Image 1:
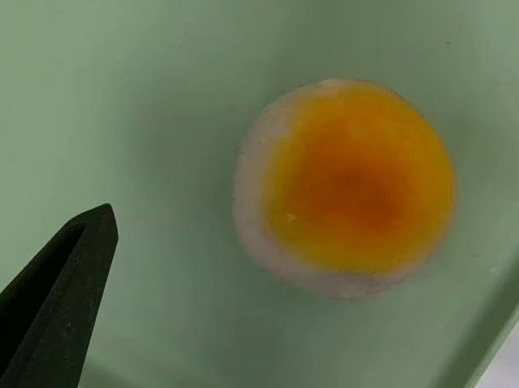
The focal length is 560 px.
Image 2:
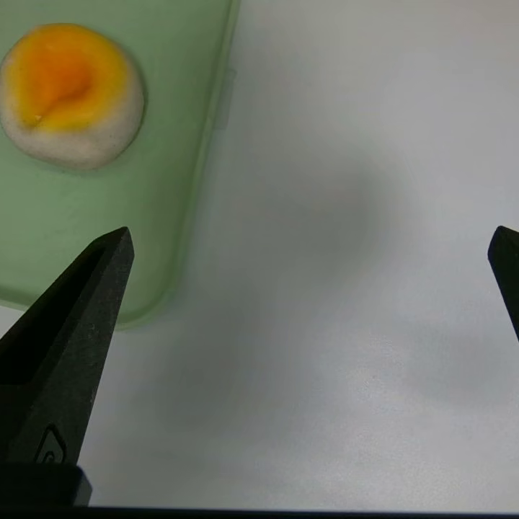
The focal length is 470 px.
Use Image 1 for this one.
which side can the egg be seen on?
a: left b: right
b
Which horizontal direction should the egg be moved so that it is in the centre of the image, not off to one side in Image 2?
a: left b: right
b
